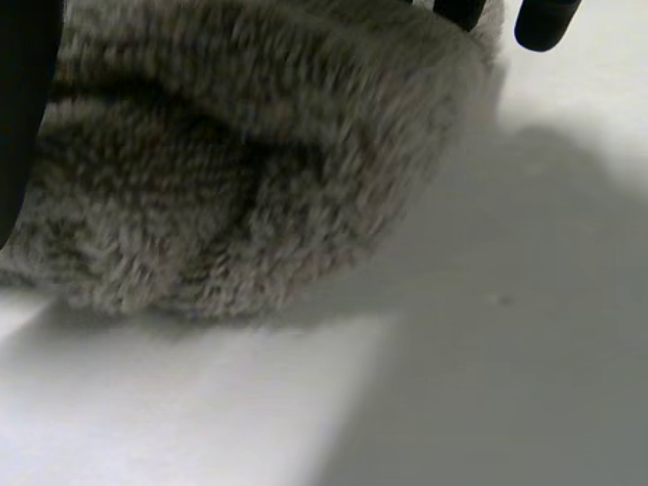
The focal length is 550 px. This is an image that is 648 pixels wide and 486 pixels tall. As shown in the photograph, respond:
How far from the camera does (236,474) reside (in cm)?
19.1

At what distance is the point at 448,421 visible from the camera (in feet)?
0.646

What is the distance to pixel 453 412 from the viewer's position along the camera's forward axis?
0.652 feet

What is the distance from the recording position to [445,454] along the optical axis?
0.619ft

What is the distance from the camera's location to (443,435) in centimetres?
19.3

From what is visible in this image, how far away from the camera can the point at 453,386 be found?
20.6cm

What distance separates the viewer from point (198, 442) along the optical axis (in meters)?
0.201
